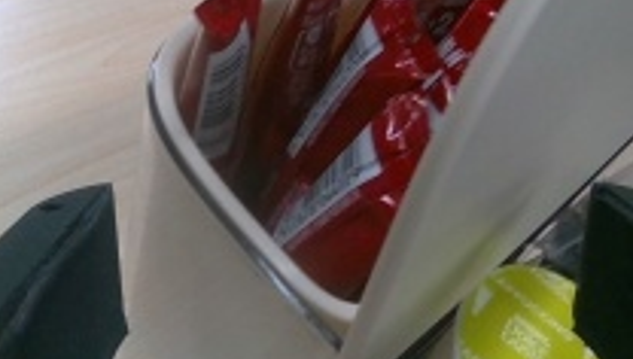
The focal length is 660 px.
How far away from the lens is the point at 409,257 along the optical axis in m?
0.084

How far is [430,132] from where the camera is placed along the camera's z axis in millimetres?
122

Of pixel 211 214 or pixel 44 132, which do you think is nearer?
pixel 211 214

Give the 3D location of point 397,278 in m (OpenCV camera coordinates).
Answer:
(0.010, 0.013, 0.086)

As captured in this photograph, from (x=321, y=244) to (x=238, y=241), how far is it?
2.5cm

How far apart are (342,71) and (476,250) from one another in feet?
0.163

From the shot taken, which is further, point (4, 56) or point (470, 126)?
point (4, 56)

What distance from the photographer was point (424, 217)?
0.261 feet

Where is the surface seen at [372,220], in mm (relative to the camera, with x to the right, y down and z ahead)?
(10, 8, 121)

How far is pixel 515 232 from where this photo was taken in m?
0.133

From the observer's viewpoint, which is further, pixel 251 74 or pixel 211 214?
pixel 251 74

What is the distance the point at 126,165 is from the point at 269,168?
143mm

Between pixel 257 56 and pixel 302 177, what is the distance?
1.15 inches

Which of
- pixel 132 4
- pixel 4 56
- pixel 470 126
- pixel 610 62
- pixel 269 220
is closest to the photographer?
pixel 470 126

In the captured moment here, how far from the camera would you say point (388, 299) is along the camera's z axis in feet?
0.289

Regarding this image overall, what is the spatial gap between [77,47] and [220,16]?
233mm

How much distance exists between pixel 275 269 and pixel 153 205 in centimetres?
3.6

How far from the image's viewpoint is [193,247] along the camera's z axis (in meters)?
0.123

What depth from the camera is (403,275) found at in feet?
0.284

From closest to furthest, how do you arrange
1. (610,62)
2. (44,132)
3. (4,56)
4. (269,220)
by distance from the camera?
(610,62), (269,220), (44,132), (4,56)

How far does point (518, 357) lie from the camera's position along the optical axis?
0.439ft

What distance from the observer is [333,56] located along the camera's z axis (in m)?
0.152

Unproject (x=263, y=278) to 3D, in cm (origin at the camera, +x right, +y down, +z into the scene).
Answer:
(-0.9, 1.6, 10.9)
